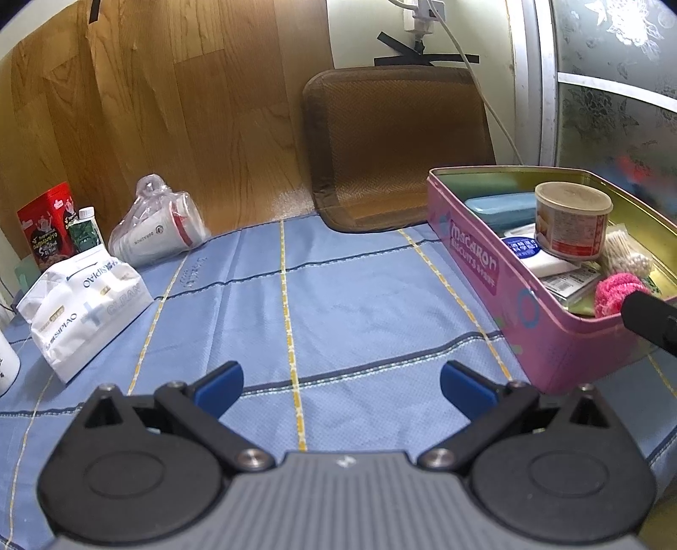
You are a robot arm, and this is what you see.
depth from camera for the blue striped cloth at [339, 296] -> Around 30.4 cm.
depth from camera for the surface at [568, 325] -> Around 15.2 cm.
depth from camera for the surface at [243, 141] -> Around 48.8 cm.
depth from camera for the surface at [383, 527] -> Around 3.9 cm.
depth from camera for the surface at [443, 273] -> Around 31.4 cm.
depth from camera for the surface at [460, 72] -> Around 49.8 cm.
